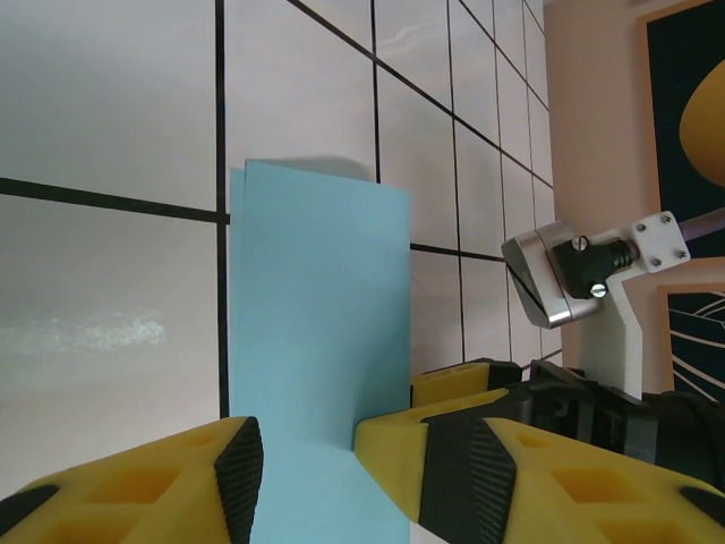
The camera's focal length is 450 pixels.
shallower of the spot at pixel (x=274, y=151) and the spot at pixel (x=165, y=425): The spot at pixel (x=165, y=425).
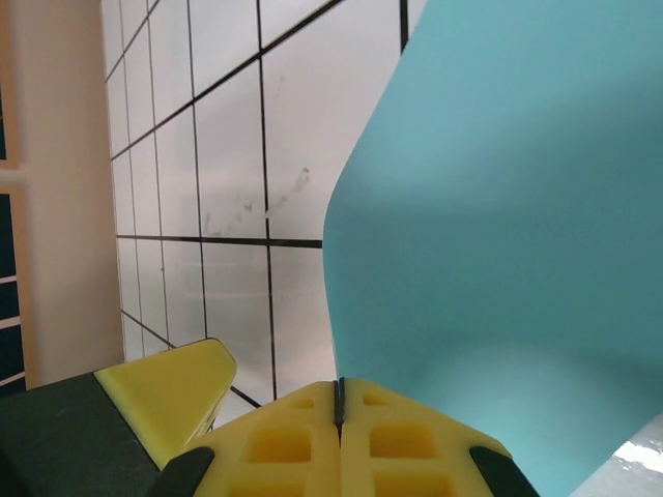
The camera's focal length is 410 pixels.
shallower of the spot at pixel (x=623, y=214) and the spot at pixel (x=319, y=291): The spot at pixel (x=623, y=214).
